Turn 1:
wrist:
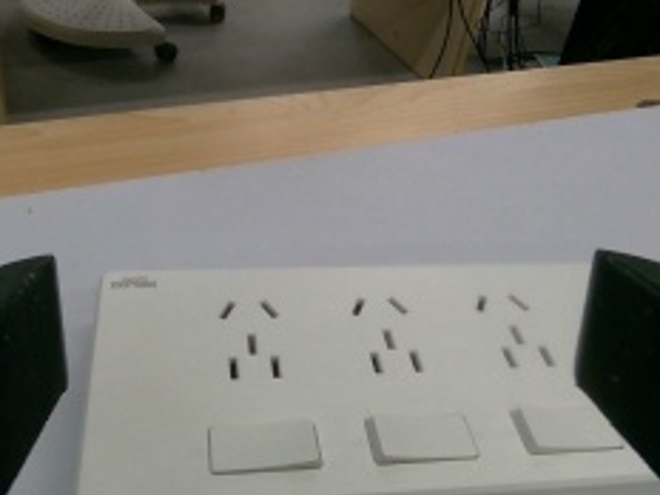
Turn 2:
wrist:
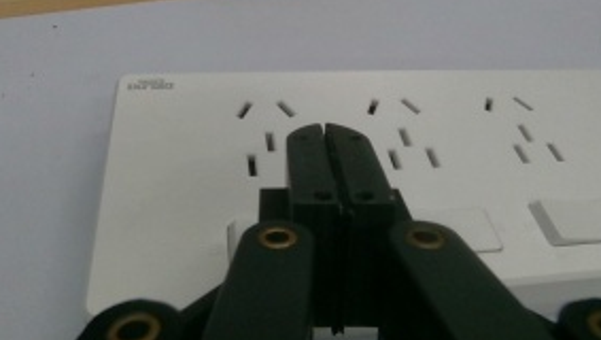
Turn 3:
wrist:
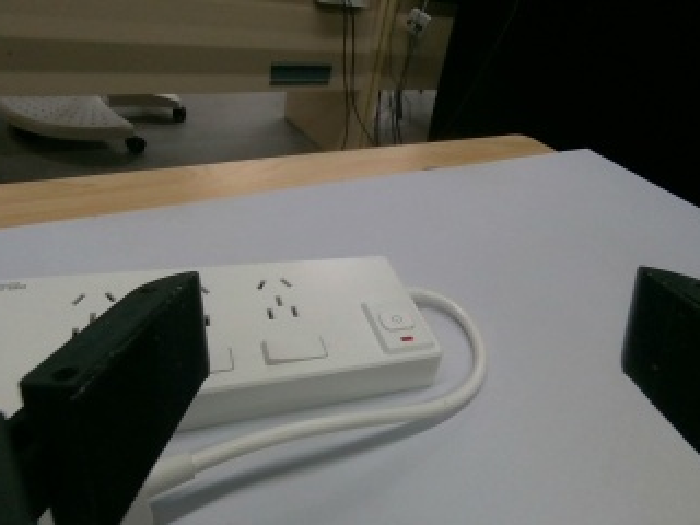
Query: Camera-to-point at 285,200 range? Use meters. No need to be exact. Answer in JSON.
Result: {"result_m": 0.39}
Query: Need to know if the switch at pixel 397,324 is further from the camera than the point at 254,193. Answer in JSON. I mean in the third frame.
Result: {"result": false}
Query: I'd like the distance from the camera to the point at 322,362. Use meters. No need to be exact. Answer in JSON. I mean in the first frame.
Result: {"result_m": 0.19}
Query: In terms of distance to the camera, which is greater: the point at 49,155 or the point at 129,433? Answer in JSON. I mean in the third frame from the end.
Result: {"result": "point at 49,155"}
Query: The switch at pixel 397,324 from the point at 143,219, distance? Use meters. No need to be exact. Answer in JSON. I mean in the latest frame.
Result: {"result_m": 0.20}
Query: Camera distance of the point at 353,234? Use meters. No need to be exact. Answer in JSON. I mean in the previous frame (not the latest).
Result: {"result_m": 0.08}
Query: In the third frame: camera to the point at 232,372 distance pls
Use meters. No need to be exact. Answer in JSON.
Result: {"result_m": 0.21}
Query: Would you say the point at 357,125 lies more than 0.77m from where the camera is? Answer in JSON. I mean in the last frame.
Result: {"result": true}
